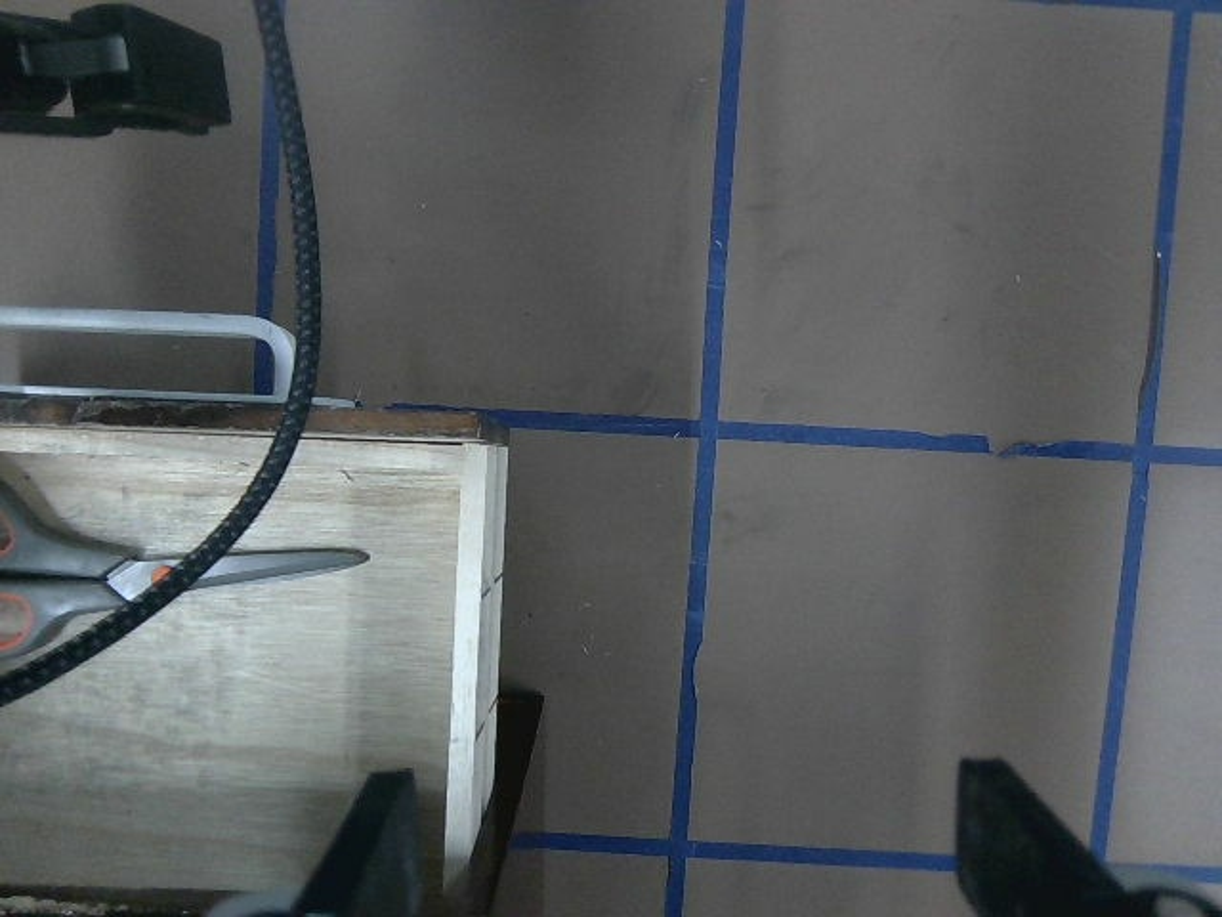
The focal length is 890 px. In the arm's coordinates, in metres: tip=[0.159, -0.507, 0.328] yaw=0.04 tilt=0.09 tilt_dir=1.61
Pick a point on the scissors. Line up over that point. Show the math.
Scissors: pixel (58, 577)
Spot straight below the gripper: (642, 556)
Error right in the picture ≈ -0.241 m
Error up in the picture ≈ 0.012 m (measured in the arm's xy plane; from this camera angle, the point appears below the landing spot)
Picture right, in the arm's axes = (cos(yaw), sin(yaw)) = (cos(0.04), sin(0.04)) = (0.999, 0.040)
Picture up, in the arm's axes = (-sin(yaw), cos(yaw)) = (-0.040, 0.999)
Move = error right · picture right + error up · picture up = -0.241 · (0.999, 0.040) + 0.012 · (-0.040, 0.999) = (-0.241, 0.002) m
Target = tip + move = (0.159, -0.507) + (-0.241, 0.002) = (-0.082, -0.505) m
Distance to move = √((-0.241)² + 0.002²) = 0.241 m
Lined up before moving (within 0.02 m)? 0.241 ≥ 0.02, so no
